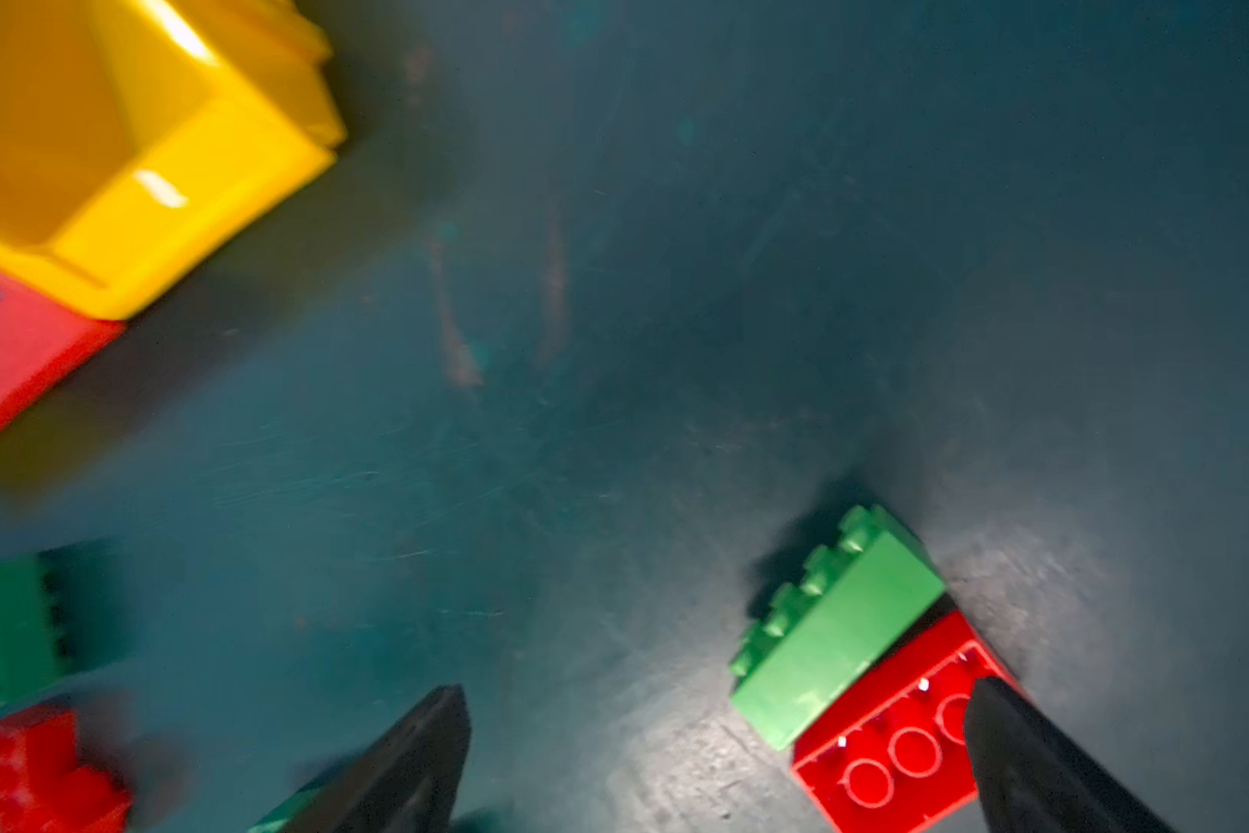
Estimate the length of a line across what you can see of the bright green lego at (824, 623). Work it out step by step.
Real span ≈ 6.6 cm
Edge pixels: (739, 710), (912, 536)
Span in pixels = √((912 - 739)² + (710 - 536)²) = 245 px
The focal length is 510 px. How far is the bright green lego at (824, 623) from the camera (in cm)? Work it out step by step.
Depth = focal length × real span / span in pixels = 510 × 6.6 / 245 = 13.7 cm
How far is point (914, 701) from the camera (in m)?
0.148
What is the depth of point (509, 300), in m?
0.189
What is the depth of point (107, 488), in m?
0.248
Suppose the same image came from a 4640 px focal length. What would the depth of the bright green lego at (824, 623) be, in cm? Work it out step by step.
Depth = focal length × real span / span in pixels = 4640 × 6.6 / 245 = 125.0 cm
